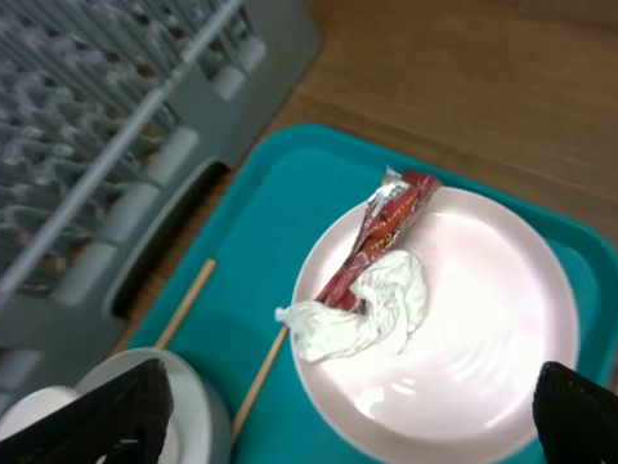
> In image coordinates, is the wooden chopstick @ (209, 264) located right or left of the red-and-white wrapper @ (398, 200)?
left
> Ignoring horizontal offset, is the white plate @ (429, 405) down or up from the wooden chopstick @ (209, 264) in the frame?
down
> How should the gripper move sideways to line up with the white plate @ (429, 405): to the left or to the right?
right
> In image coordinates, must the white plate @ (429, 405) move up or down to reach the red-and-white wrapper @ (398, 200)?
up
